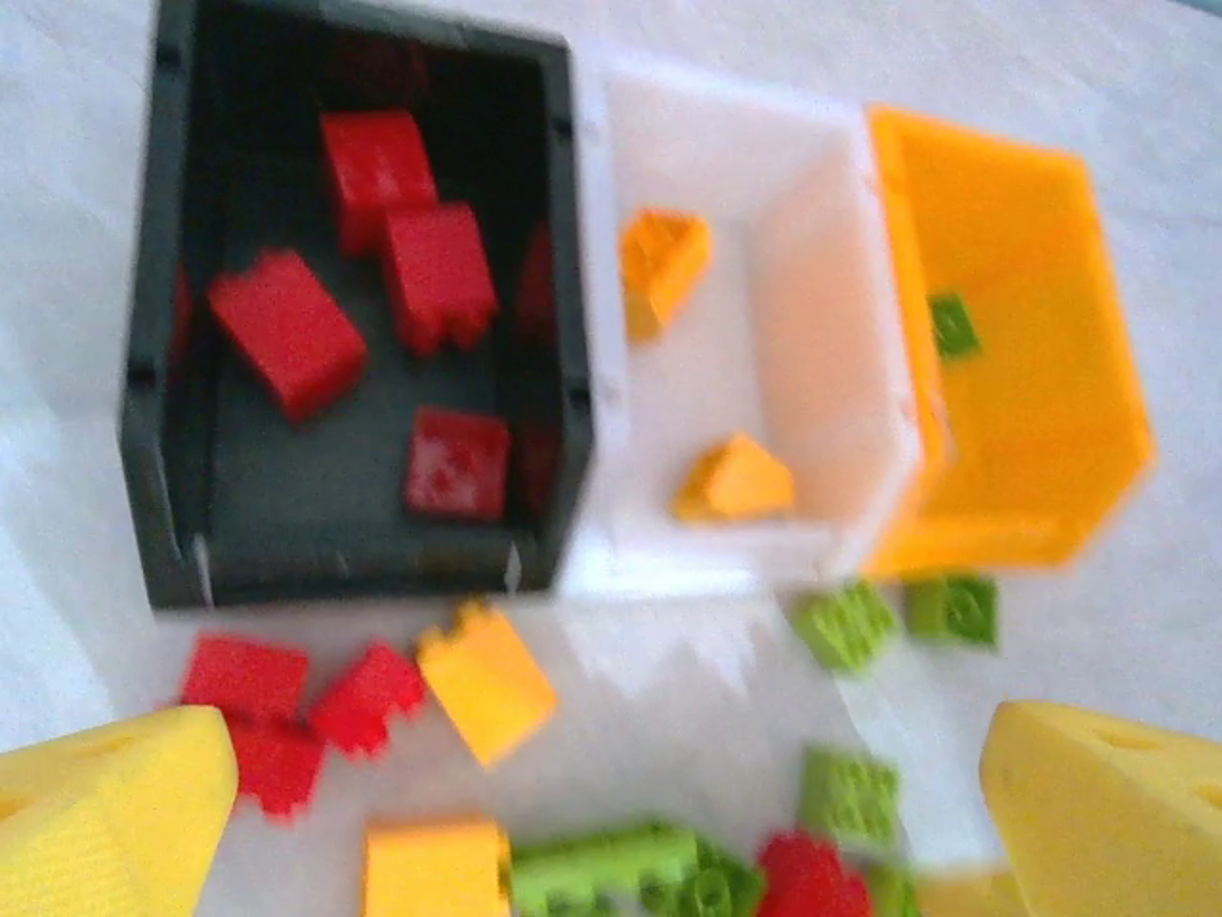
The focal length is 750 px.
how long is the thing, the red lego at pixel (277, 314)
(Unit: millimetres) 49 mm
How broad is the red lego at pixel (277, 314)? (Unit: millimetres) 33 mm
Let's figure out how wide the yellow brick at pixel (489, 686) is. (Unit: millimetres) 31 mm
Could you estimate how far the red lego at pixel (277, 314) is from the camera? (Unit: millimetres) 238 mm
